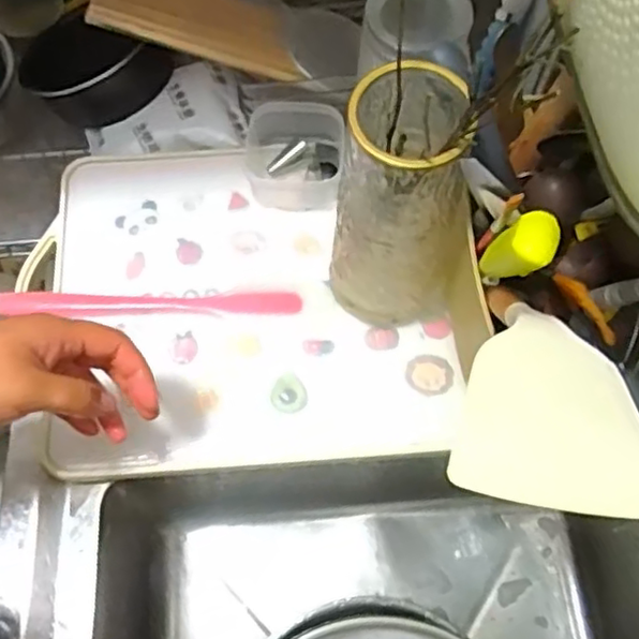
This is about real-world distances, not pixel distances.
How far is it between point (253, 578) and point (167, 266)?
1.079 feet

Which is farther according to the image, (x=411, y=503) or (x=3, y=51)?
(x=411, y=503)

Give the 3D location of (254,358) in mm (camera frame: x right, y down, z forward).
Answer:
(-49, 30, 524)

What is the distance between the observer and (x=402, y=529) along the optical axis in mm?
693

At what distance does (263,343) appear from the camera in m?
0.528

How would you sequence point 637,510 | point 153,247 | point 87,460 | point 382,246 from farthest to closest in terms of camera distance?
point 153,247 → point 87,460 → point 382,246 → point 637,510

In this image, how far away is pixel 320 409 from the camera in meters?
0.513

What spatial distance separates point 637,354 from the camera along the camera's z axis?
1.151ft

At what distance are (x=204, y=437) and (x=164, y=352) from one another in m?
0.072

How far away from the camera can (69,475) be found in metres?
0.492

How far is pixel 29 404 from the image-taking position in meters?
0.368

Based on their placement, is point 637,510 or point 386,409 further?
point 386,409

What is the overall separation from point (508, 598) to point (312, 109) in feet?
1.619

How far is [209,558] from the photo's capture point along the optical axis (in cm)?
68.8

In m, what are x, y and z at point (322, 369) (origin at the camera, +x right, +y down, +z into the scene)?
(0.002, 0.038, 0.523)

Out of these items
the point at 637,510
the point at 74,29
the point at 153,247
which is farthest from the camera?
the point at 74,29

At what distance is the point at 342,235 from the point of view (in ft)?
1.498

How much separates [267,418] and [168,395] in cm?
7.5

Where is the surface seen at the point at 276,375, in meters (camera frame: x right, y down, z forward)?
(-0.032, 0.042, 0.519)

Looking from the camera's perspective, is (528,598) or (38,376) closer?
(38,376)

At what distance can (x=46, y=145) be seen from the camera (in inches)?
26.03

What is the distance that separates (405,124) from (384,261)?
0.280 ft

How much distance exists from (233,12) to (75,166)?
0.613 feet
